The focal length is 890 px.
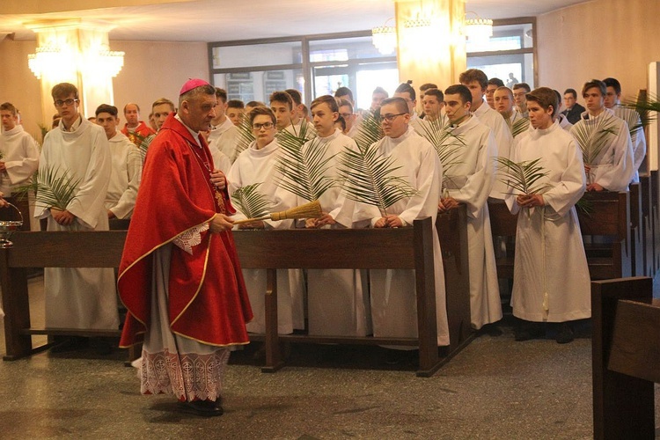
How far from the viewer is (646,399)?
9.05 feet

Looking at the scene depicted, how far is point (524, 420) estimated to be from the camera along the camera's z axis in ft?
14.1

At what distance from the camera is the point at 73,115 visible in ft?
21.0

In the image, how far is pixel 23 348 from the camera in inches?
245

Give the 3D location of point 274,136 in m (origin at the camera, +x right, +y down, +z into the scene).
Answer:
(-0.39, -0.58, 6.18)

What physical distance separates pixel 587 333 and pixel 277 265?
225cm

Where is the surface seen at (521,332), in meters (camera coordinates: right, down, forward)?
(1.31, 0.77, 6.07)

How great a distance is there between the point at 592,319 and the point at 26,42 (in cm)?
1477

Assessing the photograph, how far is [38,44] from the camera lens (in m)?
13.5

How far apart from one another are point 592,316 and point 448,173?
11.8 ft

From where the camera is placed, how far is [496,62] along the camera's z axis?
611 inches

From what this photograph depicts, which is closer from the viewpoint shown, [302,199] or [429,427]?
[429,427]

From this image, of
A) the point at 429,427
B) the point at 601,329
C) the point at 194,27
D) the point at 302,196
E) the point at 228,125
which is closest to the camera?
the point at 601,329

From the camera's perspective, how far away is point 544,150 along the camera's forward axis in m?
6.10

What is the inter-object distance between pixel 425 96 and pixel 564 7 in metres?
8.05

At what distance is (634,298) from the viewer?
2.71m

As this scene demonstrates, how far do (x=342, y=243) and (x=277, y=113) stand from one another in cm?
170

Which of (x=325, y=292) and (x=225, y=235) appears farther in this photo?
(x=325, y=292)

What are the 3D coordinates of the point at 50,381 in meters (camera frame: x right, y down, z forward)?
(-1.75, 1.01, 5.55)

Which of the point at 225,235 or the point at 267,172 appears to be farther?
the point at 267,172

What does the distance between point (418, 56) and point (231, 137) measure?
3.88 metres

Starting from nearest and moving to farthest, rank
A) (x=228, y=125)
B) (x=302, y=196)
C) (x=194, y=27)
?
(x=302, y=196) → (x=228, y=125) → (x=194, y=27)

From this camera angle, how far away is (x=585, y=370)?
16.8 ft
